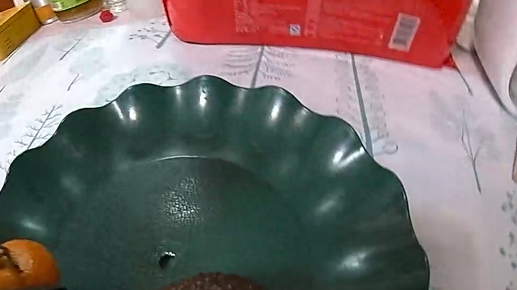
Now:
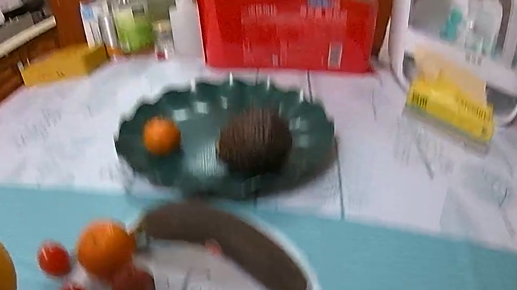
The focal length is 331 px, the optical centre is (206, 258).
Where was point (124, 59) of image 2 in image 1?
[58, 24]
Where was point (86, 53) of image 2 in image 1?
[0, 27]
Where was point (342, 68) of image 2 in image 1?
[412, 56]
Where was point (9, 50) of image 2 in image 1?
out of view
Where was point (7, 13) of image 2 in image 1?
out of view
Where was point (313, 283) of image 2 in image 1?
out of view
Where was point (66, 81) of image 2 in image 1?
out of view
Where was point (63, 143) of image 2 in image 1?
out of view
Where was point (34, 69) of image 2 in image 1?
out of view
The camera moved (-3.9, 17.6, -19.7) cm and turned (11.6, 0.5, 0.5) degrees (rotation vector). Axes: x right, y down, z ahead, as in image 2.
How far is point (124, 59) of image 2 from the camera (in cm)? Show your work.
In image 1: (58, 24)
Lens distortion: too large to triangulate
Estimated depth ≈ 60.6 cm
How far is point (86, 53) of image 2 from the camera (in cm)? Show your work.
In image 1: (0, 27)
Lens distortion: too large to triangulate
Estimated depth ≈ 54.8 cm
